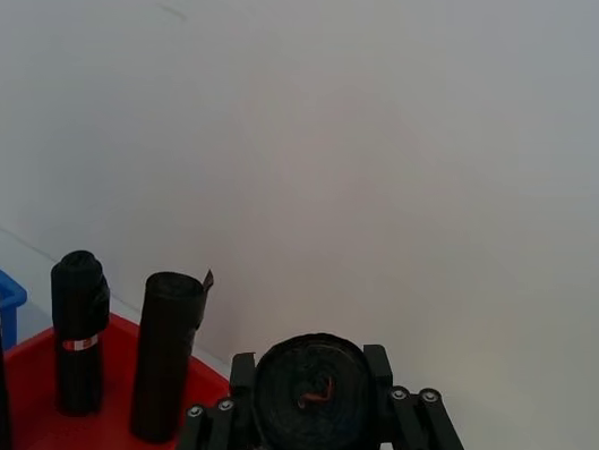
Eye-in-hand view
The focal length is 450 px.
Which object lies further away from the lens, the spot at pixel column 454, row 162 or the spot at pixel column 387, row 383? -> That's the spot at pixel column 454, row 162.
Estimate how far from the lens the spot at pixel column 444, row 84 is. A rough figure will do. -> It's roughly 33 cm from the lens.
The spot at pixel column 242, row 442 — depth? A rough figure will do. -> That's 14 cm.
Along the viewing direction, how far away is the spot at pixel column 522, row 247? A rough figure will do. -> Somewhere near 34 cm.
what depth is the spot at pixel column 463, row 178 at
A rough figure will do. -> Approximately 35 cm.
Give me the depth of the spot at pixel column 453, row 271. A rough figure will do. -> Estimated at 37 cm.
